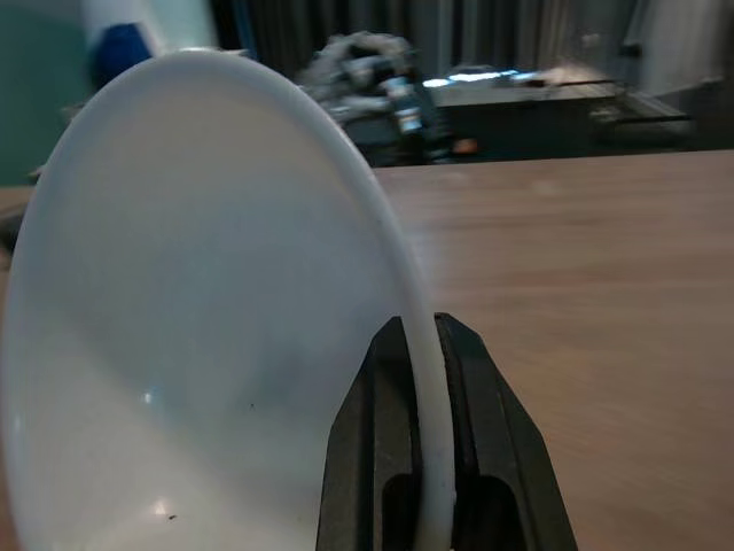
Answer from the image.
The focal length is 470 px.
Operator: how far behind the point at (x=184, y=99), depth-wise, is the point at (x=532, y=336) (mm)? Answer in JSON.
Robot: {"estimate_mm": 177}
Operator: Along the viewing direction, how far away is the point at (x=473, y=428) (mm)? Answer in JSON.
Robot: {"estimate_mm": 66}
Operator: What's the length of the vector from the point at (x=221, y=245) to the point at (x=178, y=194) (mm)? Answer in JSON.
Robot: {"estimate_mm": 18}
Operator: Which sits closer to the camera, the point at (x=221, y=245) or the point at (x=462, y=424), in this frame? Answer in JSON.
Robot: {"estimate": "point at (x=462, y=424)"}
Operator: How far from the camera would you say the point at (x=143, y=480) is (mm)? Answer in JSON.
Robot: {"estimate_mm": 137}
